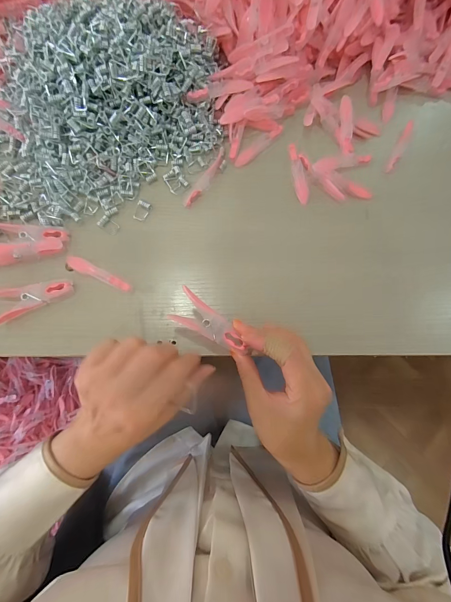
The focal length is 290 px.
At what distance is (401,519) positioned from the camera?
0.270 meters

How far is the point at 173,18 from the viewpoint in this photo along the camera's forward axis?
1.095ft

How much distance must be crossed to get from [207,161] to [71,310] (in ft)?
0.760

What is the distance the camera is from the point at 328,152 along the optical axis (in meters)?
0.353

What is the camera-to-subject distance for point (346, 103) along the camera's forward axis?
35.6 centimetres

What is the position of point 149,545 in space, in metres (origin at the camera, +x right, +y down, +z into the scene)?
(-0.055, 0.178, 0.210)

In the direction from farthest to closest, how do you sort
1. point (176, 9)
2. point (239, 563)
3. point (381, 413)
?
point (381, 413) > point (176, 9) > point (239, 563)

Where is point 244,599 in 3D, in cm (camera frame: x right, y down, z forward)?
(1.2, 18.5, 17.8)

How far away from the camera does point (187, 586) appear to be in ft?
0.582

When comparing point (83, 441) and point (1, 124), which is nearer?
point (83, 441)

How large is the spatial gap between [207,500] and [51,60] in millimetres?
472

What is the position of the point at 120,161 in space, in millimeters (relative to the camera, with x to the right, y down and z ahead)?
(-120, -158, 328)

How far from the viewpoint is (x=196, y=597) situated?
174 millimetres

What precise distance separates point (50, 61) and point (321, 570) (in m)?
0.524

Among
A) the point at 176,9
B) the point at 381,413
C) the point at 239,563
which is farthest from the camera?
the point at 381,413

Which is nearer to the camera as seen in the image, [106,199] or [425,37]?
[106,199]

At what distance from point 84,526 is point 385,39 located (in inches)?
29.23

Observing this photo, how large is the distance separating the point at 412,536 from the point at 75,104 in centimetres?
54.5

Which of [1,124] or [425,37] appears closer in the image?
[1,124]

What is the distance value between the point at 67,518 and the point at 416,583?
398 millimetres

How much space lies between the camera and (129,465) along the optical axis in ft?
1.401

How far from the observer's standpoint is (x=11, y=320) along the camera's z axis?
29.5 cm

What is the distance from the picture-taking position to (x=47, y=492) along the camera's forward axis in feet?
0.778
